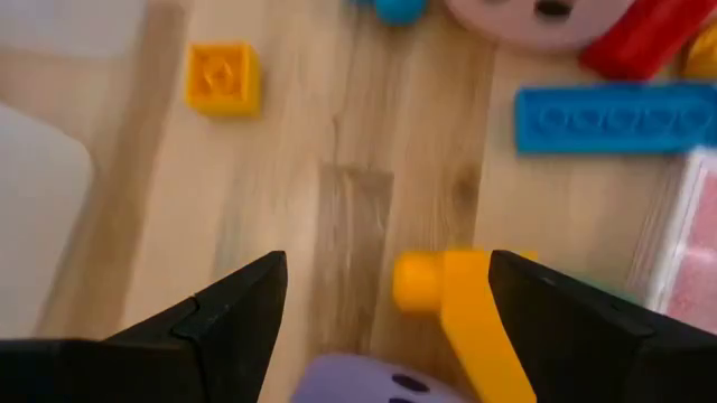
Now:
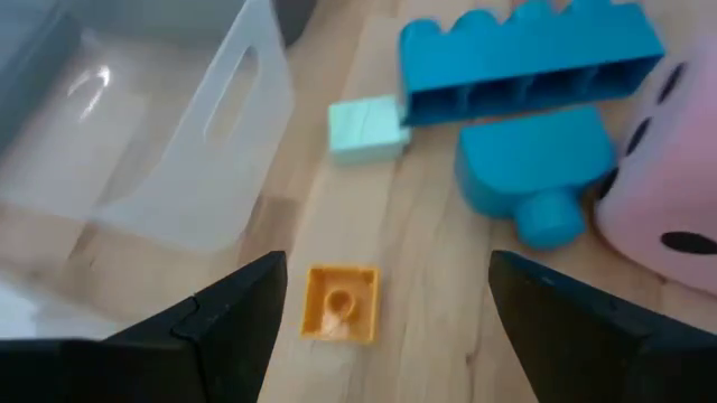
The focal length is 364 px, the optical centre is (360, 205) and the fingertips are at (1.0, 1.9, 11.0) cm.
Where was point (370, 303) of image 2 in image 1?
[246, 74]
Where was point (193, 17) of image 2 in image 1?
out of view
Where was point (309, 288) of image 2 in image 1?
[192, 64]
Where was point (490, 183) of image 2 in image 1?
out of view
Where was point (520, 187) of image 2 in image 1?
out of view
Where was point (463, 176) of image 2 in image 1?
out of view
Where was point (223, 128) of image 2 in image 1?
out of view
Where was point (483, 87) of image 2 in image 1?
out of view
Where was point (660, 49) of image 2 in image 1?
out of view
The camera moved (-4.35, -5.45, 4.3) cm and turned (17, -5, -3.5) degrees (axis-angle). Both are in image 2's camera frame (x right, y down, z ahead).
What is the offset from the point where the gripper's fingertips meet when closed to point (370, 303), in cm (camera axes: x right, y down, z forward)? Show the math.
In image 1: (246, 74)
Lens distortion: small
Without the rotation = (246, 74) rotated by (-17, 5, 3.5) degrees = (290, 184)
Parallax in y = 184 - 303 = -119 px
Pixels from centre = 184 - 205 = -21 px
Depth = (focal length · move down - pixels from centre · move ahead) / parallax = (364 · (-5.45) - (-21) · 4.3) / (-119) = (-1983.8 - (-90.3)) / (-119) = -1893.5 / (-119) = 15.9 cm
Right of the camera = (x - centre x) · depth / focal length = (370 - 360) · 15.9 / 364 = 0.4 cm
Down from the camera = (y - centre y) · depth / focal length = (303 - 205) · 15.9 / 364 = 4.3 cm
Offset = (right, down, depth) - fingertips = (0.4, 4.3, 15.9) - (1.0, 1.9, 11.0) = (-0.6, 2.4, 4.9) cm
Would the fingertips close on that exact spot? no
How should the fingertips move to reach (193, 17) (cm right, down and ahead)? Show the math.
In image 1: out of view, so can't triangulate
Estimated depth ≈ 22.5 cm
Right of the camera ≈ -10.5 cm
Down from the camera ≈ -11.8 cm
Offset = (right, down, depth) - fingertips = (-10.5, -11.8, 22.5) - (1.0, 1.9, 11.0) = (-11.5, -13.7, 11.5) cm
Would the fingertips close on that exact spot? no
